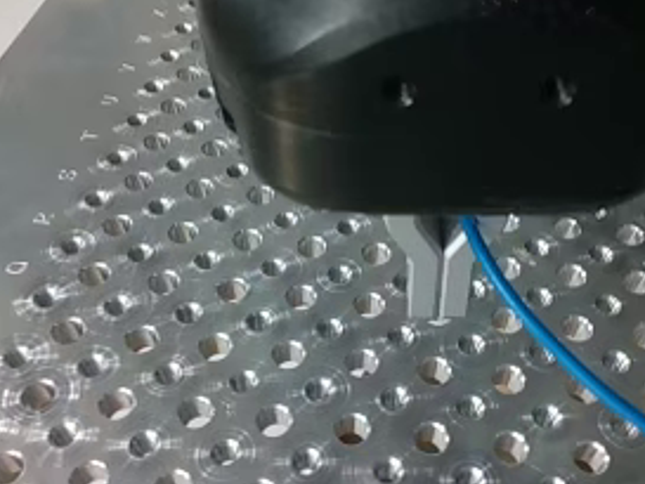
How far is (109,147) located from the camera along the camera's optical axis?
0.253 metres

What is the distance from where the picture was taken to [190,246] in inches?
8.79

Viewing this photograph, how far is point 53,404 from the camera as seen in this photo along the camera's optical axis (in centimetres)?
18.8

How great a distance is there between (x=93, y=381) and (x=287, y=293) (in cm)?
5.7

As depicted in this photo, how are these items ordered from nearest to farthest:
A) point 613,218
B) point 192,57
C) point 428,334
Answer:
1. point 428,334
2. point 613,218
3. point 192,57

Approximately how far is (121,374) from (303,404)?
49 mm

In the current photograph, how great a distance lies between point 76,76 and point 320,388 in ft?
0.531

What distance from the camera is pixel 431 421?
0.182 meters

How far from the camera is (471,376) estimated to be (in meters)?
0.190

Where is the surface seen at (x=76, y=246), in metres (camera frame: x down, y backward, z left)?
(0.002, -0.224, 0.073)

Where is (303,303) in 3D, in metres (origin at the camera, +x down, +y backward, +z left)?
(0.018, -0.213, 0.006)

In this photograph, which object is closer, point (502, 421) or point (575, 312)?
point (502, 421)

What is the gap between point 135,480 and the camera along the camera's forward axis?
0.173 m

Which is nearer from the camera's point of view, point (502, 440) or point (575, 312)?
point (502, 440)

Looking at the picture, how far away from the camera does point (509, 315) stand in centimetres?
20.5

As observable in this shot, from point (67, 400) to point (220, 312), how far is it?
0.147 feet

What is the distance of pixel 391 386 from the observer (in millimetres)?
189
